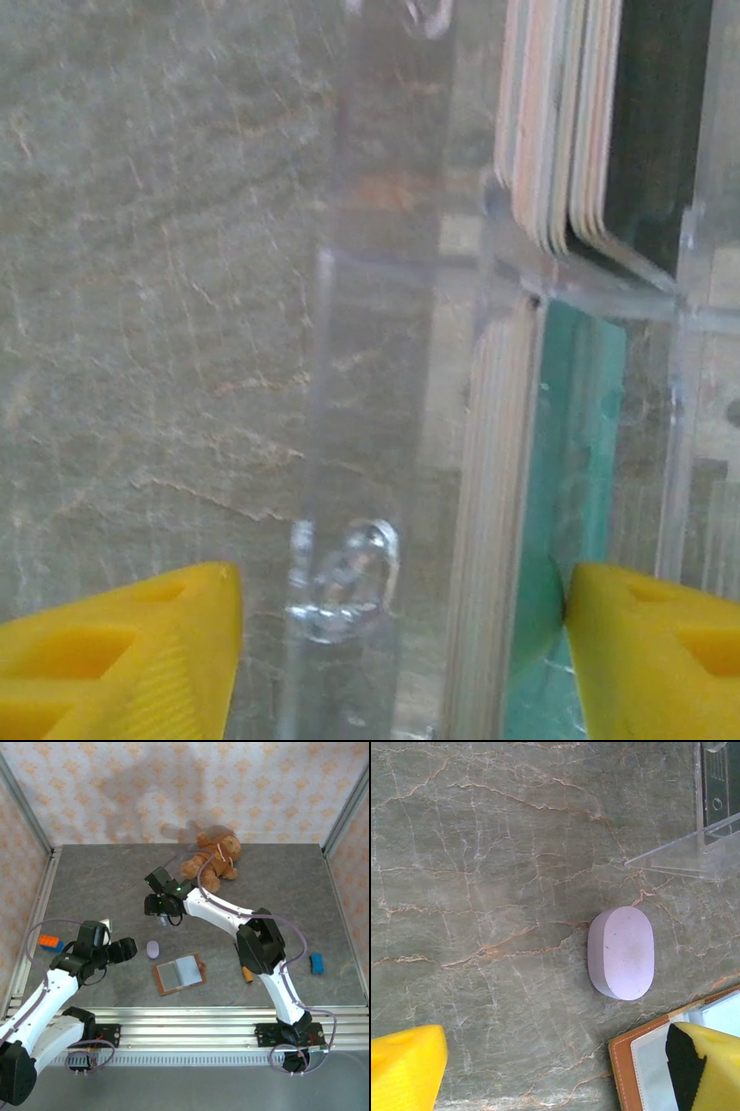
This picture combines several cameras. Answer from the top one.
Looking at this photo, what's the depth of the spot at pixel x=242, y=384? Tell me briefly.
Around 20.1 cm.
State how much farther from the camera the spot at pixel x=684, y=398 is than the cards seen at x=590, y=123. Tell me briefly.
Close to 8.5 cm.
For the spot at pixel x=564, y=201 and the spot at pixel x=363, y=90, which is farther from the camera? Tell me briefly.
Farther: the spot at pixel x=363, y=90
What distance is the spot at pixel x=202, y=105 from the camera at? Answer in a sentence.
I'd estimate 20.8 cm.
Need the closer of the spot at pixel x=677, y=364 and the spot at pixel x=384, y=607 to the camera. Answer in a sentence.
The spot at pixel x=677, y=364 is nearer the lens.
